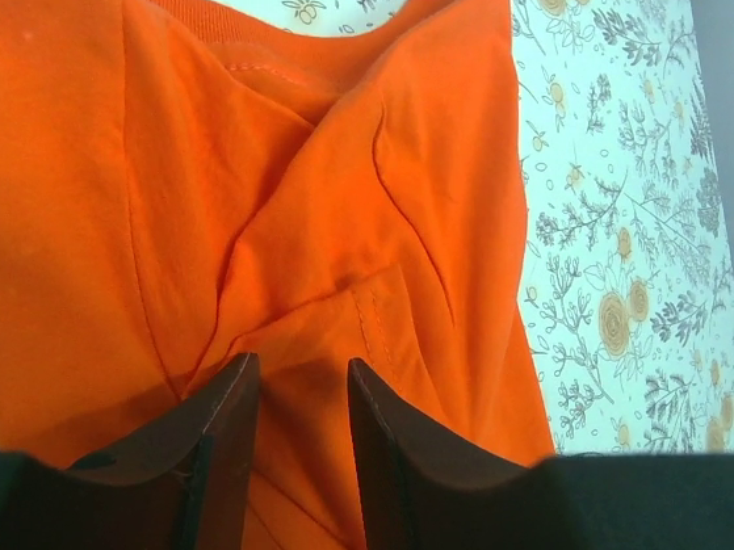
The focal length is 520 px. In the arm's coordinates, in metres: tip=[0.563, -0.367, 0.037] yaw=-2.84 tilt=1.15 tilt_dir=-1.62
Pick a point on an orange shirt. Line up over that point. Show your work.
Orange shirt: at (154, 185)
Where the gripper would land: (298, 367)
Gap right in the image ≈ -0.045 m
Gap up in the image ≈ 0.045 m
Image right, in the arm's axes = (cos(yaw), sin(yaw)) = (cos(-2.84), sin(-2.84)) = (-0.955, -0.297)
Image up, in the arm's axes = (-sin(yaw), cos(yaw)) = (0.297, -0.955)
Move = gap right × image right + gap up × image up = -0.045 × (-0.955, -0.297) + 0.045 × (0.297, -0.955) = (0.056, -0.030) m
New position = tip + move = (0.563, -0.367) + (0.056, -0.030) = (0.619, -0.397) m
Length of the move = √(0.056² + (-0.030)²) = 0.064 m
Lined up already (within 0.02 m)? 0.064 ≥ 0.02, so no
